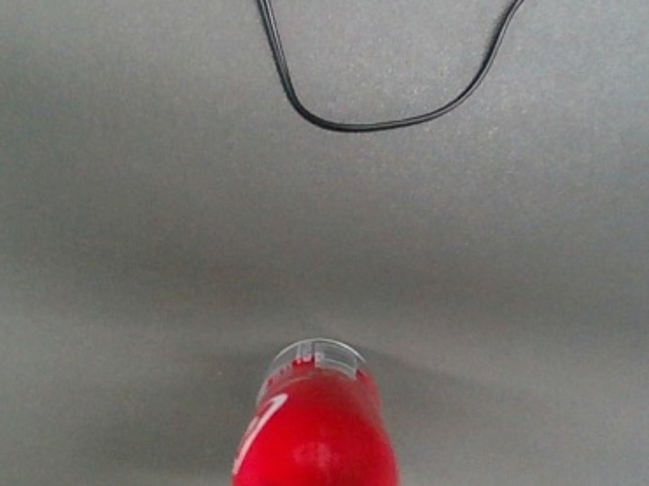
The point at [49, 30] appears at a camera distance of 29.3 centimetres.
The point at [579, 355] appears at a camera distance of 30.2 centimetres.
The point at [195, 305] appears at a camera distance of 29.9 centimetres.
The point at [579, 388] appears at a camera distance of 30.3 centimetres.
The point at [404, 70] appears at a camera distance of 29.6 centimetres.
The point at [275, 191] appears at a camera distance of 29.7 centimetres.
